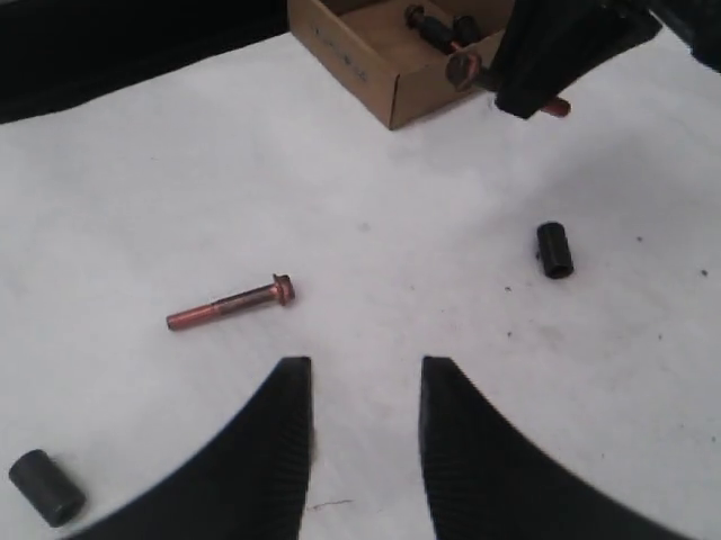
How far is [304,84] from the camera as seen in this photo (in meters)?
0.459

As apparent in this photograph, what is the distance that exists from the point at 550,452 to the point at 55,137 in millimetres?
386

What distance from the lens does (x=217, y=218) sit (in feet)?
1.220

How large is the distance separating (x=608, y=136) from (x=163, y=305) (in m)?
0.355

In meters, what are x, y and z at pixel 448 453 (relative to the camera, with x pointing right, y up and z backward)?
(0.014, -0.034, -0.091)

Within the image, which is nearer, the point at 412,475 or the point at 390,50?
the point at 412,475

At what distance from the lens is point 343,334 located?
12.87 inches

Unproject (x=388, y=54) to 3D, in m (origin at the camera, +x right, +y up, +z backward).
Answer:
(0.023, 0.167, -0.486)

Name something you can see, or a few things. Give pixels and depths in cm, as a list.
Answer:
- open box [372, 56]: 40.7 cm

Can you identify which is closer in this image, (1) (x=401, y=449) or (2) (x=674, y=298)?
(1) (x=401, y=449)

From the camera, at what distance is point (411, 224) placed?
0.379 meters

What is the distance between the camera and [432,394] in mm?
101

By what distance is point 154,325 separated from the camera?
0.323 m

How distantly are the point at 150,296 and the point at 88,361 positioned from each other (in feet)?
0.159

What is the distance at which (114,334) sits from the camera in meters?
0.318

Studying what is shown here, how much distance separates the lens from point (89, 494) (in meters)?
0.269

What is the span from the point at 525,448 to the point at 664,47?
1.811 feet

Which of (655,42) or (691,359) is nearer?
(691,359)
